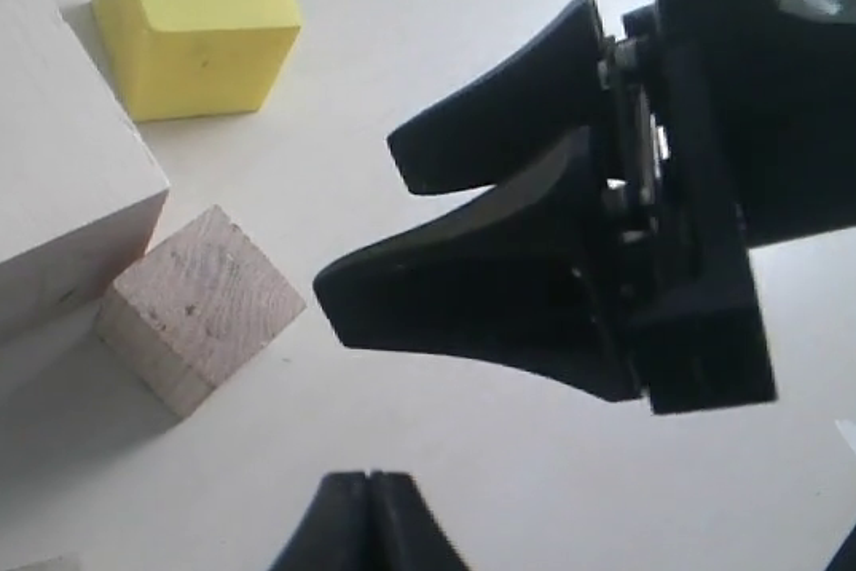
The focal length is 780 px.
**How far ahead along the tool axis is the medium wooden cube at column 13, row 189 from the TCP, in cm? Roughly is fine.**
12 cm

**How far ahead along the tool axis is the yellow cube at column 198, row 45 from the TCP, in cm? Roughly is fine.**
21 cm

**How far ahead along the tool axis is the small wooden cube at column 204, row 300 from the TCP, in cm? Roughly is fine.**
15 cm

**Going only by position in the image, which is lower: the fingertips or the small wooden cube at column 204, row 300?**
the fingertips

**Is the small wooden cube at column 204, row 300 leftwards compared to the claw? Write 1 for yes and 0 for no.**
1

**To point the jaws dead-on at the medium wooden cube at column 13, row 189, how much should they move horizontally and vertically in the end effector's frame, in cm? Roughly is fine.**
left 10 cm, up 3 cm

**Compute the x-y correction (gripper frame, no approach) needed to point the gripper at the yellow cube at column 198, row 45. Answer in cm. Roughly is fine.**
left 6 cm, up 7 cm

